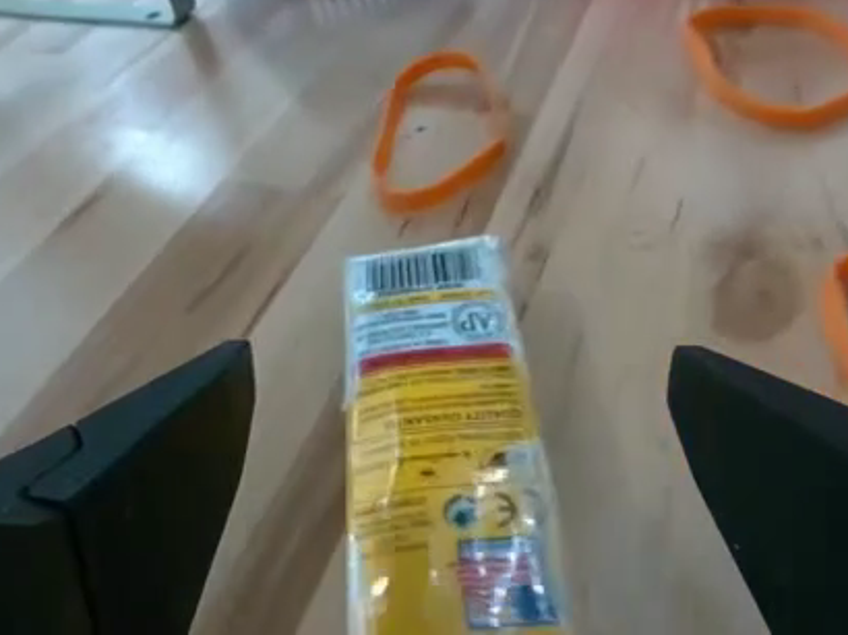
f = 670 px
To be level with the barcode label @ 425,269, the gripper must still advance 1.7 in.
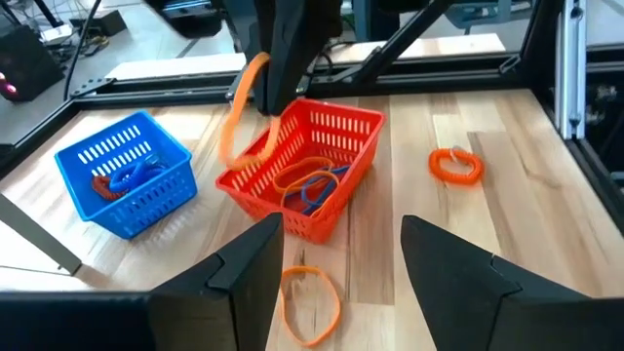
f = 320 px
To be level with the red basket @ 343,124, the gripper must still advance 10.2 in.
